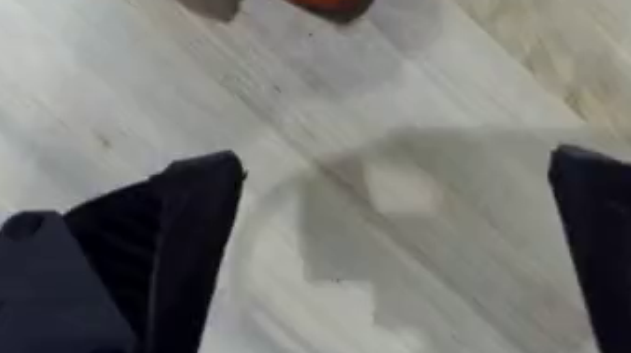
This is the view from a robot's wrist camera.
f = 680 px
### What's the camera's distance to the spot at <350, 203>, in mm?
Close to 430 millimetres.

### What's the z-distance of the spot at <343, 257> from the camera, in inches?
Roughly 17 inches from the viewpoint.

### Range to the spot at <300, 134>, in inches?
About 17 inches from the camera.

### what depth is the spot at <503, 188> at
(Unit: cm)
Maybe 42 centimetres.

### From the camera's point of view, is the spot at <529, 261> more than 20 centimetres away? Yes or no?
Yes

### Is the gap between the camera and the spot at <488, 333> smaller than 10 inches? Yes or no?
No

